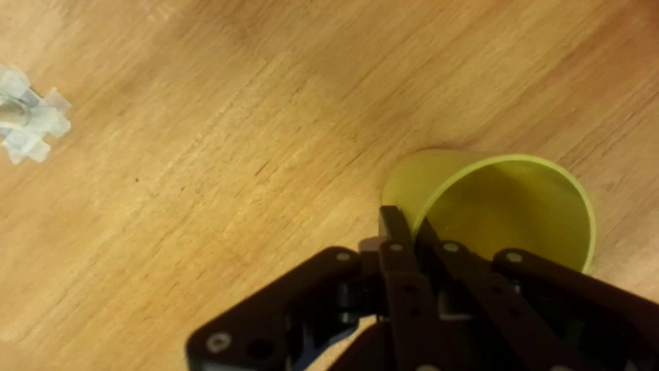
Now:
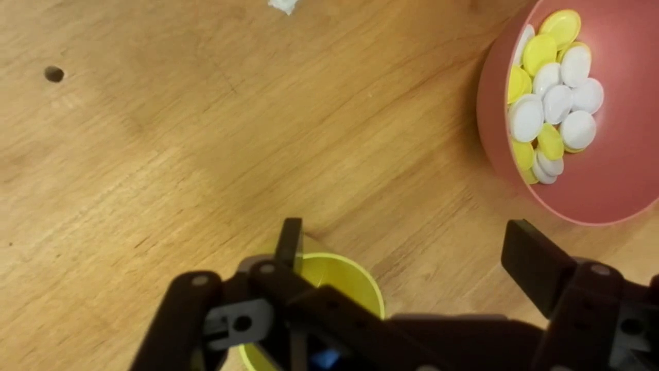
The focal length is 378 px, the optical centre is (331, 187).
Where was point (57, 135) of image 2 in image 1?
[158, 54]
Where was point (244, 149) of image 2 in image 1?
[364, 43]
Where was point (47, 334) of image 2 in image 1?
[186, 268]
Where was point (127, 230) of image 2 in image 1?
[245, 156]
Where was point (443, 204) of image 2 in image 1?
[636, 86]
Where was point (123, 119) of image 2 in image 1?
[222, 24]
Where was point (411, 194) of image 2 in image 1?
[589, 76]
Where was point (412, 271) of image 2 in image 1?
[588, 181]
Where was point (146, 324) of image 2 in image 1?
[279, 256]
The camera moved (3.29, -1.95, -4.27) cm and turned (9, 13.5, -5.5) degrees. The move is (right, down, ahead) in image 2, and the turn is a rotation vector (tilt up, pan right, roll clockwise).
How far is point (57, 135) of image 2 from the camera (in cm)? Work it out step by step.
Same point in image 1: (158, 54)
Lens distortion: small
Corrected for the turn = (158, 54) rotated by (-9, -13.5, 5.5) degrees = (60, 82)
Parallax in y = 82 - 135 = -53 px
Pixels from centre = 82 - 187 = -105 px
Depth = (focal length * move down - pixels from centre * move ahead) / parallax = (378 * (-1.95) - (-105) * (-4.27)) / (-53) = (-737.1 - 448.35) / (-53) = -1185.45 / (-53) = 22.4 cm
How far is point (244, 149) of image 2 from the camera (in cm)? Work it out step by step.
Same point in image 1: (364, 43)
Lens distortion: small
Corrected for the turn = (364, 43) rotated by (-9, -13.5, 5.5) degrees = (285, 107)
Parallax in y = 107 - 149 = -42 px
Pixels from centre = 107 - 187 = -80 px
Depth = (focal length * move down - pixels from centre * move ahead) / parallax = (378 * (-1.95) - (-80) * (-4.27)) / (-42) = (-737.1 - 341.6) / (-42) = -1078.7 / (-42) = 25.7 cm
